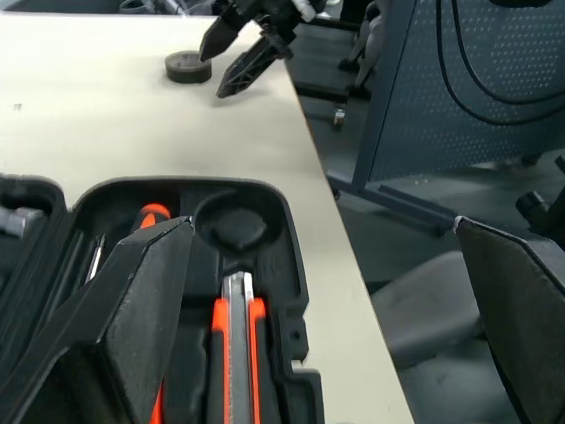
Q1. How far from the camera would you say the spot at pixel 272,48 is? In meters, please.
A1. 0.389 m.

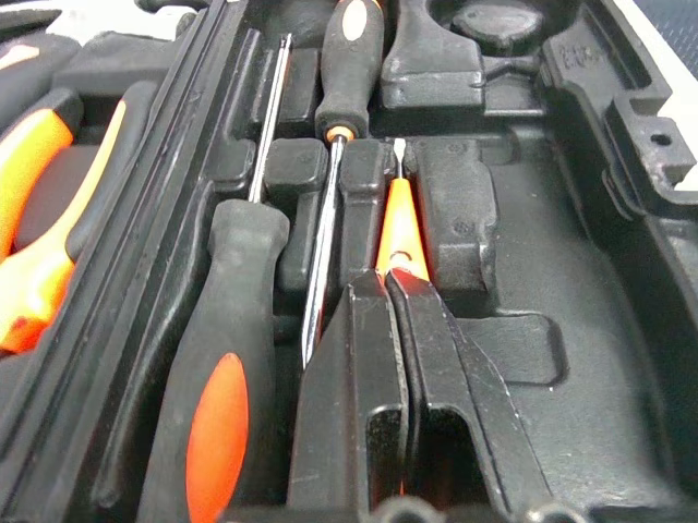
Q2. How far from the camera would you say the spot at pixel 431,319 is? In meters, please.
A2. 0.103 m.

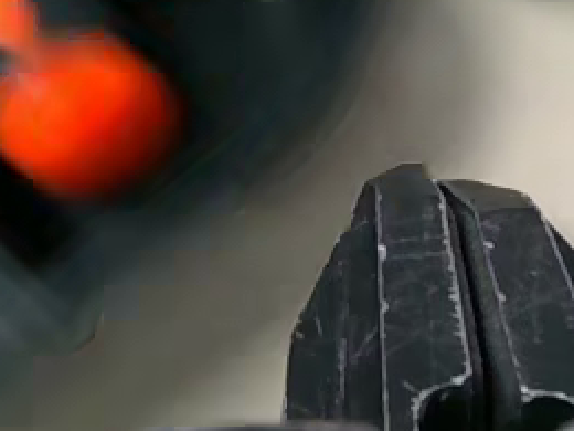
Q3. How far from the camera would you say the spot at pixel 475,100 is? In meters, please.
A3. 0.123 m.

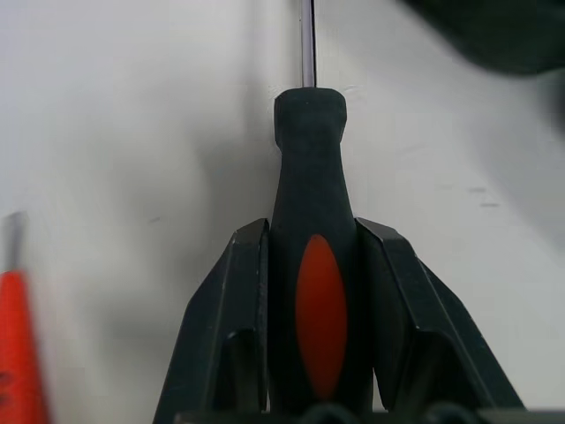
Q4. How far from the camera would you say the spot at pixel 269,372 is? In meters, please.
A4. 0.070 m.

